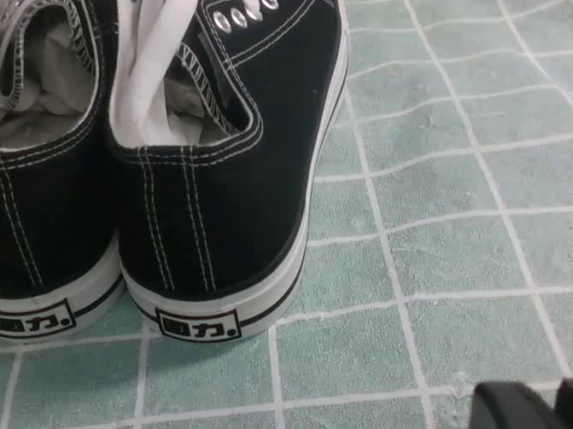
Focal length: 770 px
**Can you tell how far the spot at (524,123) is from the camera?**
Approximately 37.6 cm

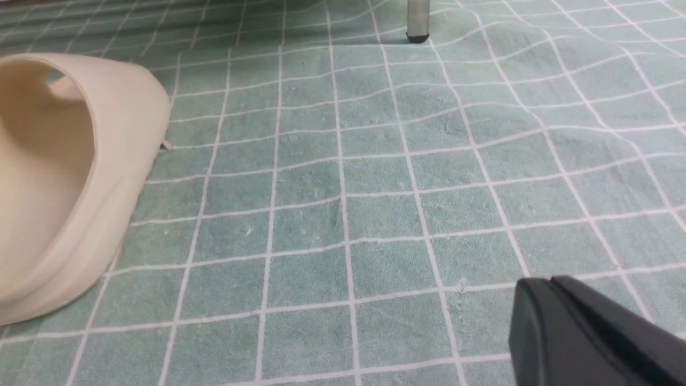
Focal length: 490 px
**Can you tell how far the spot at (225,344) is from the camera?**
Approximately 25.9 cm

